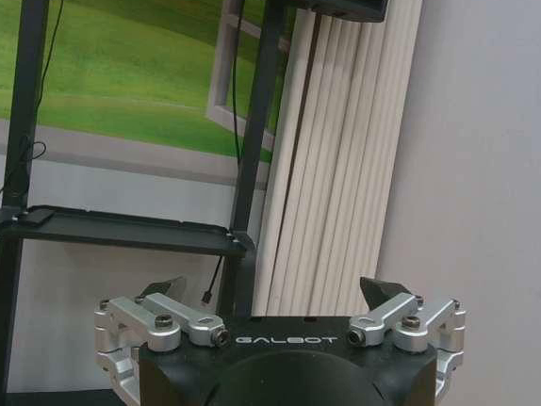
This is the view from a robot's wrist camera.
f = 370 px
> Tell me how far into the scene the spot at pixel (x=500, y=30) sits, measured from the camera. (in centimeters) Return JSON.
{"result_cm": 88.2}
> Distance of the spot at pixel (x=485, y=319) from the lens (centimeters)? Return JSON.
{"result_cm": 83.7}
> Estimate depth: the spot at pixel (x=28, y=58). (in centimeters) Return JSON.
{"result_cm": 74.7}
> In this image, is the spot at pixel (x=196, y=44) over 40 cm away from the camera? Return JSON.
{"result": true}
